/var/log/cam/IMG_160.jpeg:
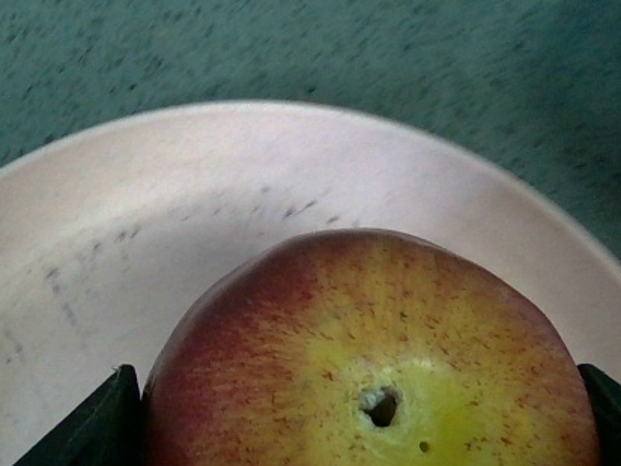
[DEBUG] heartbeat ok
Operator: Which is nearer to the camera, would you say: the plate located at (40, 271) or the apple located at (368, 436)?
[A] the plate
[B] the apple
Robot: [B] the apple
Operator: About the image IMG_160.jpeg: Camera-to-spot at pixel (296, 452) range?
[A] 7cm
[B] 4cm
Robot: [A] 7cm
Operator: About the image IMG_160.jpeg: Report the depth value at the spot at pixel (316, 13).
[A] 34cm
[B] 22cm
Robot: [B] 22cm
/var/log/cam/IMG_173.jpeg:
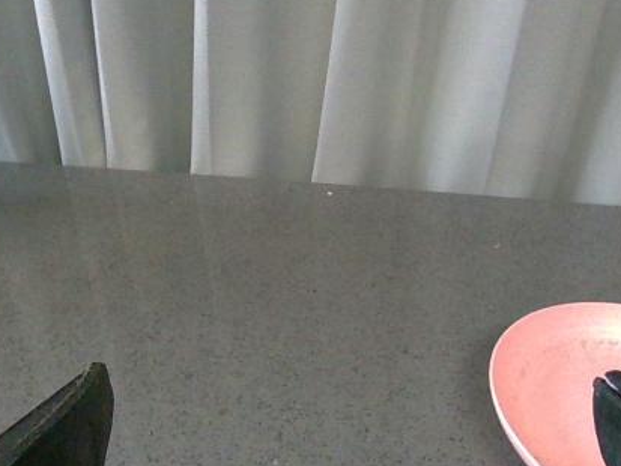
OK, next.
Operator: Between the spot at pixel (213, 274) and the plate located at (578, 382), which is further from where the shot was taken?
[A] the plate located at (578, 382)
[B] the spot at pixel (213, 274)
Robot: [B] the spot at pixel (213, 274)
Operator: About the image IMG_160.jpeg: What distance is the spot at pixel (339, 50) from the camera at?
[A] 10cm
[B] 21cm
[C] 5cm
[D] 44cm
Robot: [B] 21cm
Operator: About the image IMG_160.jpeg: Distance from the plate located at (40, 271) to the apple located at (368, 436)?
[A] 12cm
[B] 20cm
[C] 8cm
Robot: [A] 12cm
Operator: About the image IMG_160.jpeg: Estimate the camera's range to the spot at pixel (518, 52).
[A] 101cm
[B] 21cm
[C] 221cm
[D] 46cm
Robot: [B] 21cm
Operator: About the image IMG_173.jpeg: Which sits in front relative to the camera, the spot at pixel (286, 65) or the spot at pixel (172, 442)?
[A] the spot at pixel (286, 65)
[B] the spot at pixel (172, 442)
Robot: [B] the spot at pixel (172, 442)
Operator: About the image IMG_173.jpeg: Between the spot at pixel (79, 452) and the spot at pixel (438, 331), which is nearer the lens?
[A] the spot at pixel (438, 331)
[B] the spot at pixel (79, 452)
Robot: [B] the spot at pixel (79, 452)
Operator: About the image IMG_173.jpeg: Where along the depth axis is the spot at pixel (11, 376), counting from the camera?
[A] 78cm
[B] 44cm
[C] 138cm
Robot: [B] 44cm
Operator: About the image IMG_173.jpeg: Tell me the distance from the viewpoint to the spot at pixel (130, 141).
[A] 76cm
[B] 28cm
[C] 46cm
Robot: [A] 76cm
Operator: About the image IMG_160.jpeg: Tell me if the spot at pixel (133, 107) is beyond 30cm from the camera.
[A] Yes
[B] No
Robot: [B] No
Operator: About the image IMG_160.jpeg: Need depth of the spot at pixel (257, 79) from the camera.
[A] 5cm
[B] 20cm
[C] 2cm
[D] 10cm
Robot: [B] 20cm
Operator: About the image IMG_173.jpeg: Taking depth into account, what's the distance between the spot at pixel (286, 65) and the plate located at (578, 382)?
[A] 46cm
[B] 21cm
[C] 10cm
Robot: [A] 46cm
